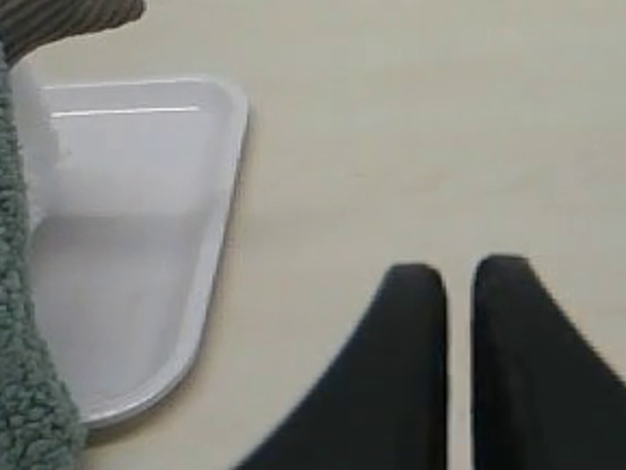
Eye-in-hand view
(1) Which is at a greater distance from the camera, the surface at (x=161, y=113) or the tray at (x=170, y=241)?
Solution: Looks like the surface at (x=161, y=113).
